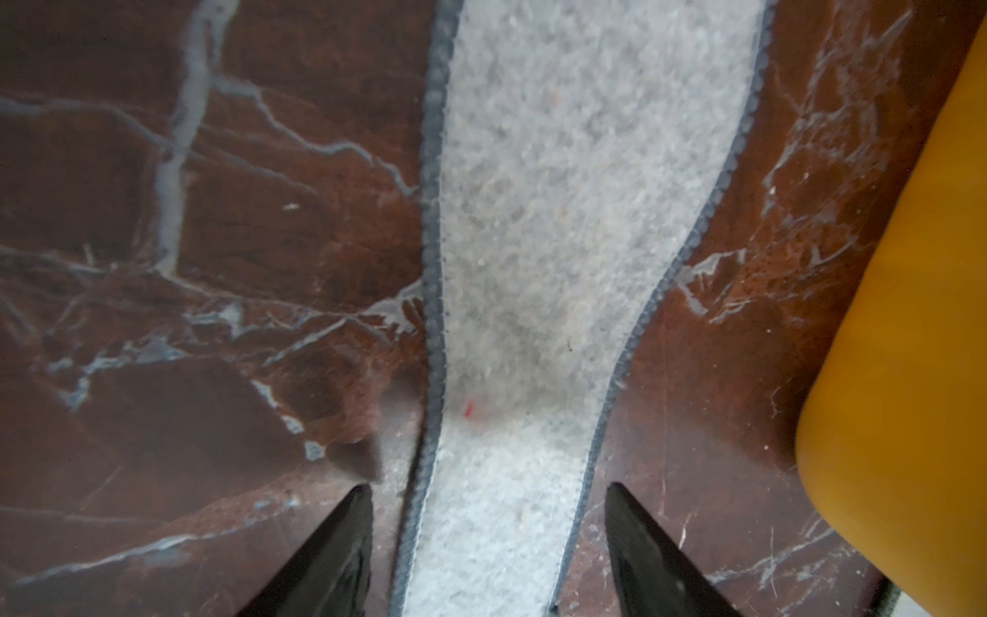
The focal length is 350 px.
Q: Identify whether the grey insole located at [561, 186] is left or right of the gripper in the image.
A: right
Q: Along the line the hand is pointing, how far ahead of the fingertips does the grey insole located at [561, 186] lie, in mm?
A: 28
